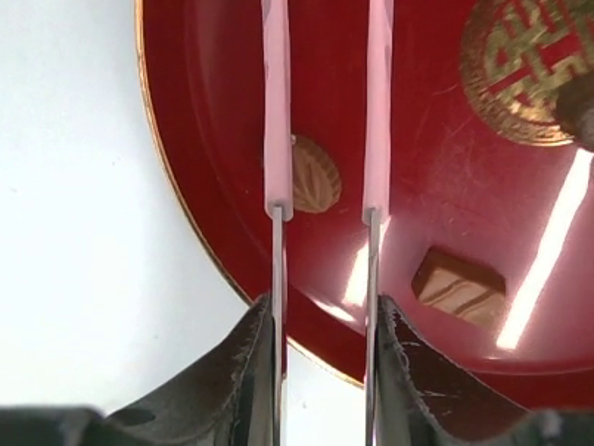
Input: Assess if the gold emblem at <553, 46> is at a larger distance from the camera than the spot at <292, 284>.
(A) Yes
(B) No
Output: B
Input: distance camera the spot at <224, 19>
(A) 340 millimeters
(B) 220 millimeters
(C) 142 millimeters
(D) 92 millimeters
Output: B
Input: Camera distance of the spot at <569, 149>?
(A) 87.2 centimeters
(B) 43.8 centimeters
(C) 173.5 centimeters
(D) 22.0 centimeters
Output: D
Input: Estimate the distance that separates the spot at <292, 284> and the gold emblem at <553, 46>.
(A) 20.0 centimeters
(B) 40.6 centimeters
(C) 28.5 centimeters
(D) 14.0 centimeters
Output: D
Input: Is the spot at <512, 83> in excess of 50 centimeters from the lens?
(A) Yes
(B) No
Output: B
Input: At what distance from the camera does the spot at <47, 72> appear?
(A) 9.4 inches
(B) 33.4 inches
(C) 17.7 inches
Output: A
